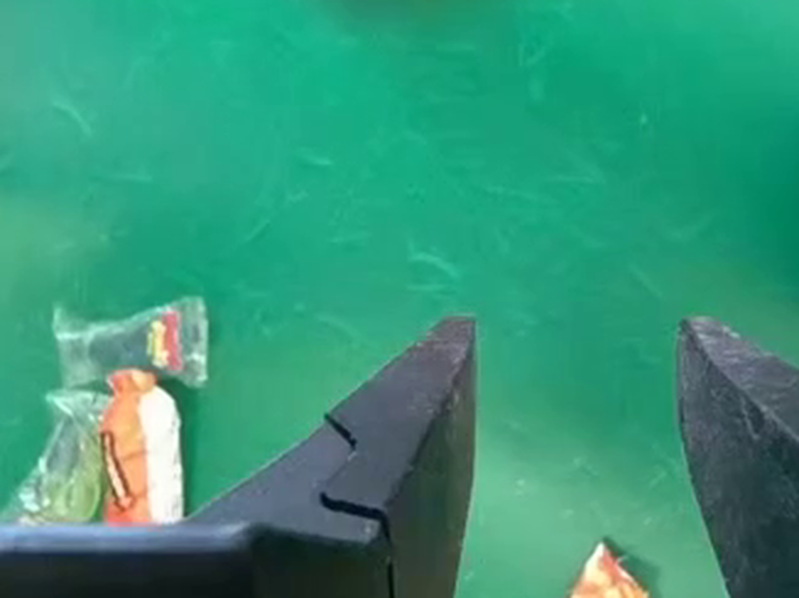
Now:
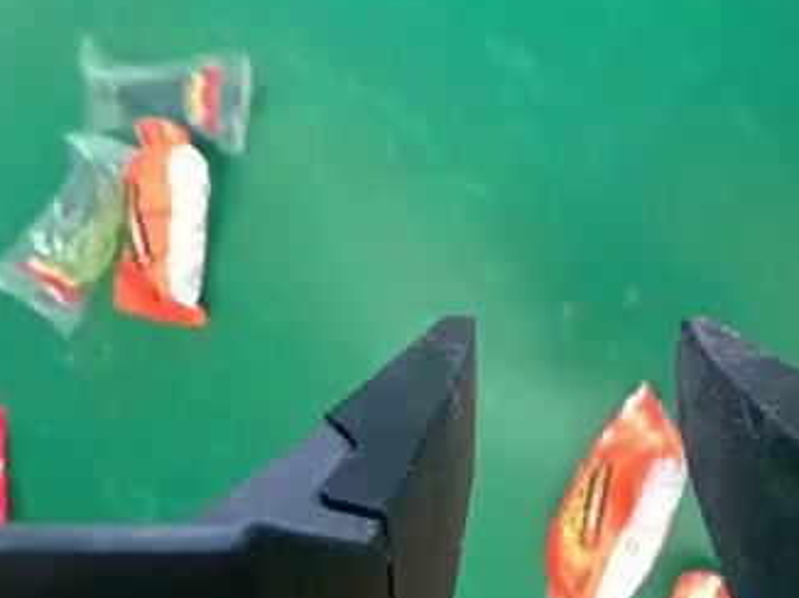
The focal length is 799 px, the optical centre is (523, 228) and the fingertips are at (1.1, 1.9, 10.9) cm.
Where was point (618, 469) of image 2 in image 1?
out of view
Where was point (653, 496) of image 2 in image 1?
out of view
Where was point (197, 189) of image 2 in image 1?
[168, 427]
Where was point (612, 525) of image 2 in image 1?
out of view
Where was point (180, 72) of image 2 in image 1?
[142, 322]
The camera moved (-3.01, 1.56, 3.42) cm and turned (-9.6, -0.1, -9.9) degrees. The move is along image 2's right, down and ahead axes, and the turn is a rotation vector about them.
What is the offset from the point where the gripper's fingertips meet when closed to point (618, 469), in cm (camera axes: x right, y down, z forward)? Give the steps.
Same point in image 1: out of view, so can't triangulate
Depth by eye ≈ 26.9 cm
Right of the camera = (x - centre x) × depth / focal length = (618 - 523) × 26.9 / 799 = 3.2 cm
Down from the camera = (y - centre y) × depth / focal length = (469 - 228) × 26.9 / 799 = 8.1 cm
From the fingertips = (right, down, depth) - fingertips = (3.2, 8.1, 26.9) - (1.1, 1.9, 10.9) = (2.1, 6.2, 16.0) cm
If I closed now, would that point be between the fingertips? no
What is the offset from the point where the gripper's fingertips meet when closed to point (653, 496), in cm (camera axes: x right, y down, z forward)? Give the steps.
Same point in image 1: out of view, so can't triangulate
Depth by eye ≈ 26.6 cm
Right of the camera = (x - centre x) × depth / focal length = (653 - 523) × 26.6 / 799 = 4.3 cm
Down from the camera = (y - centre y) × depth / focal length = (496 - 228) × 26.6 / 799 = 8.9 cm
From the fingertips = (right, down, depth) - fingertips = (4.3, 8.9, 26.6) - (1.1, 1.9, 10.9) = (3.2, 7.0, 15.7) cm
If I closed now, would that point be between the fingertips? no
